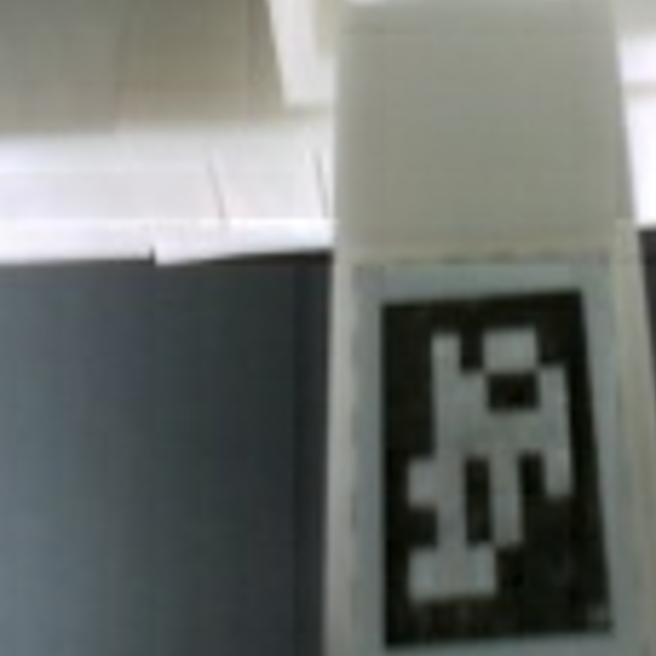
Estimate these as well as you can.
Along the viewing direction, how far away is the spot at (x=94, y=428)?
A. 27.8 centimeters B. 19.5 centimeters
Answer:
A.
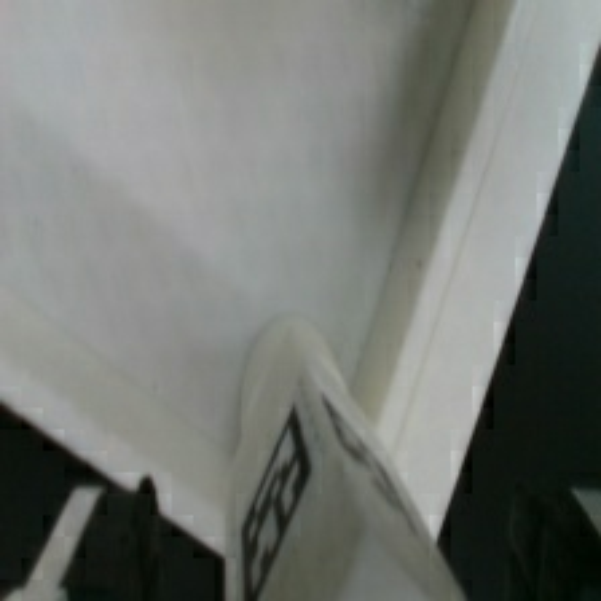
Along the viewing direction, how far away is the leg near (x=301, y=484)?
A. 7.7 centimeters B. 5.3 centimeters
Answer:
A.
